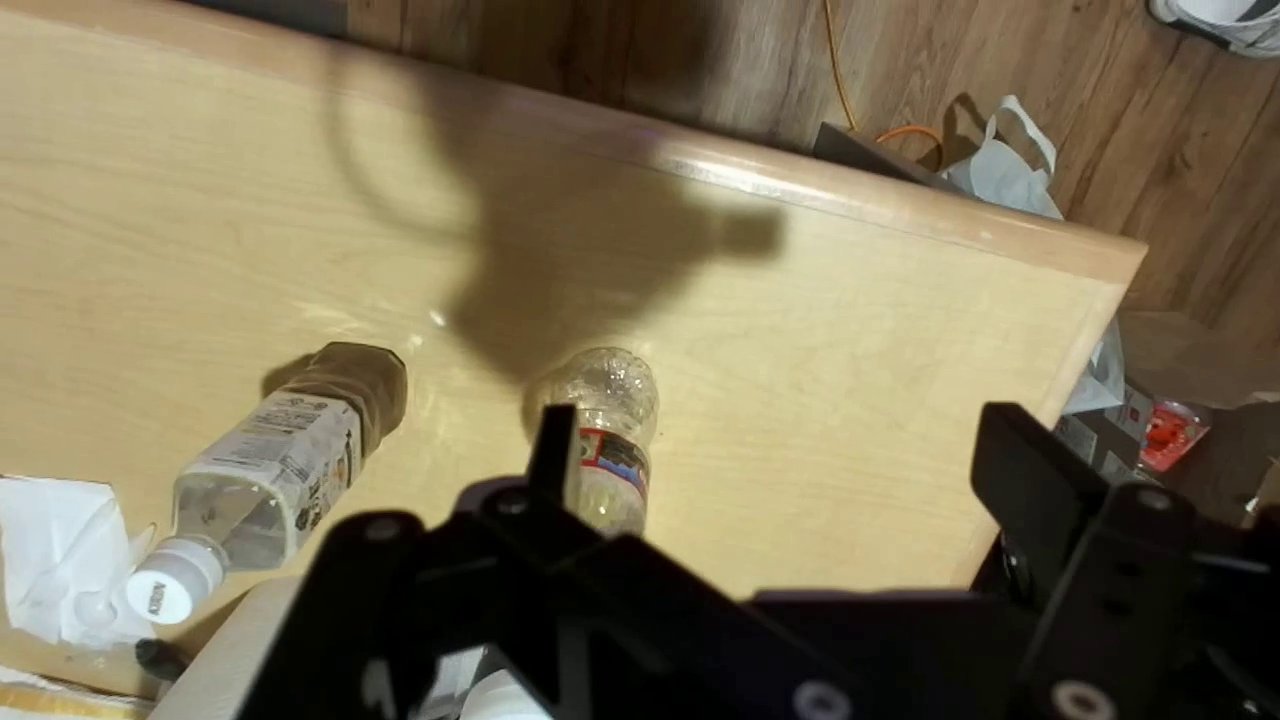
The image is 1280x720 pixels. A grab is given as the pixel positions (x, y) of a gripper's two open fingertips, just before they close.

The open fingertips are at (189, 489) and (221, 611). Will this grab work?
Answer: Yes

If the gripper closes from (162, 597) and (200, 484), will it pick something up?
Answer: Yes

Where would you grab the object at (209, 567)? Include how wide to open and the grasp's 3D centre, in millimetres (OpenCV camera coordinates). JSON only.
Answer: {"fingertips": [[158, 511], [253, 580]], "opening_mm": 52, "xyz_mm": [-202, 85, 339]}

